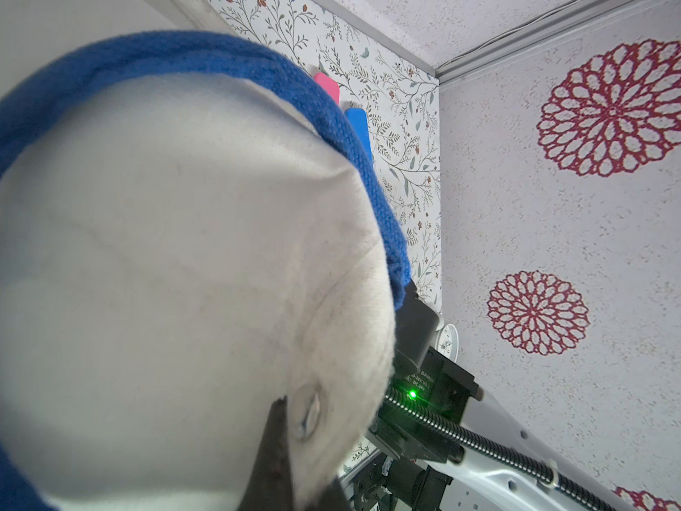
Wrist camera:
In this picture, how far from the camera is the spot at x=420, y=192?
I'd estimate 0.615 m.
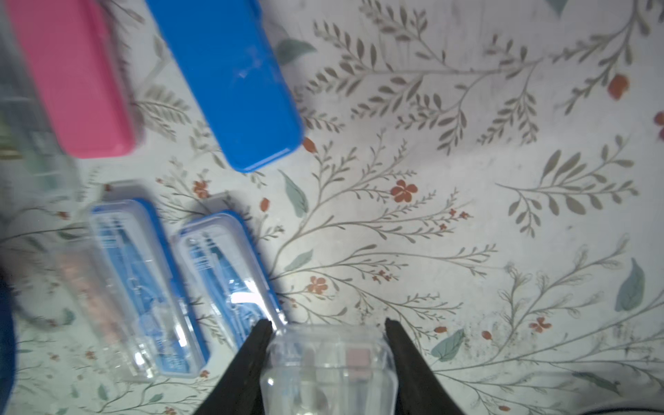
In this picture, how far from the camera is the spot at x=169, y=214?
I'd estimate 0.179 m.
